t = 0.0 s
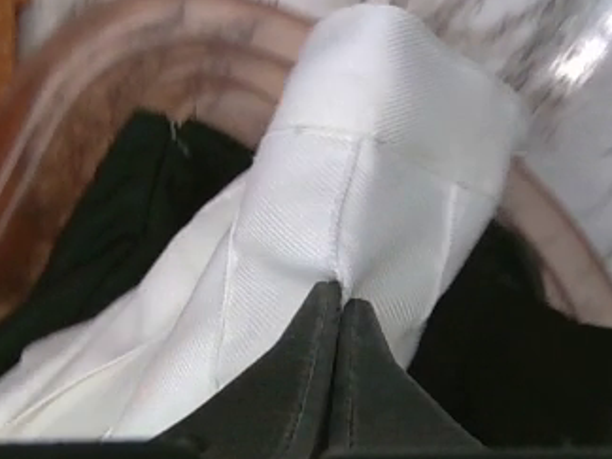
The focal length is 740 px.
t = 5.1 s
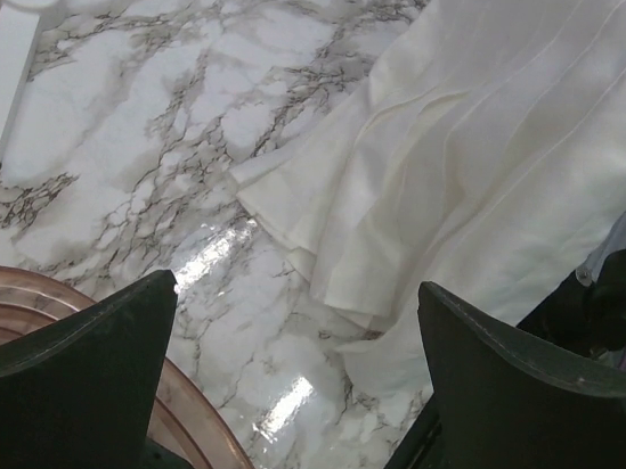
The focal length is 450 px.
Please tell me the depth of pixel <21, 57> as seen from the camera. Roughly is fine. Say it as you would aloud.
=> three hundred seventy-nine millimetres
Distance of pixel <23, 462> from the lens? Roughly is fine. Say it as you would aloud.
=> seventy-three millimetres
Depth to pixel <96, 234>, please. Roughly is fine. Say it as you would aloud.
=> three hundred seventy-five millimetres
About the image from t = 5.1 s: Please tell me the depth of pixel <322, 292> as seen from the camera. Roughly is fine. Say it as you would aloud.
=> four hundred millimetres
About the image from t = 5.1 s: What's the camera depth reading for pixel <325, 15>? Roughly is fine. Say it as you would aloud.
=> five hundred sixty-nine millimetres
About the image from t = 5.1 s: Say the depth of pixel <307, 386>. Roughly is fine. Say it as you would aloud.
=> four hundred two millimetres
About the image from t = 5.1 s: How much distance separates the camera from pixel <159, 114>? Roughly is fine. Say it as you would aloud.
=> four hundred thirty-four millimetres
